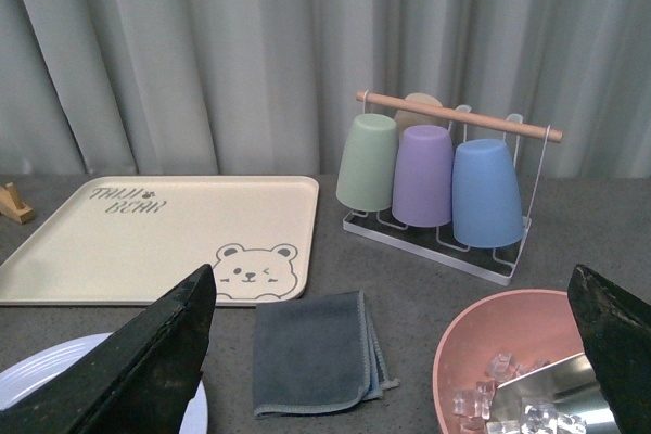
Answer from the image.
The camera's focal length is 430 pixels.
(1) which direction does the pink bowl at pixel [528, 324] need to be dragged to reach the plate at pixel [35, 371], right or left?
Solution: Left.
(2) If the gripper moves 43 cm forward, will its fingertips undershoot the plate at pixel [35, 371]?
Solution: Nope.
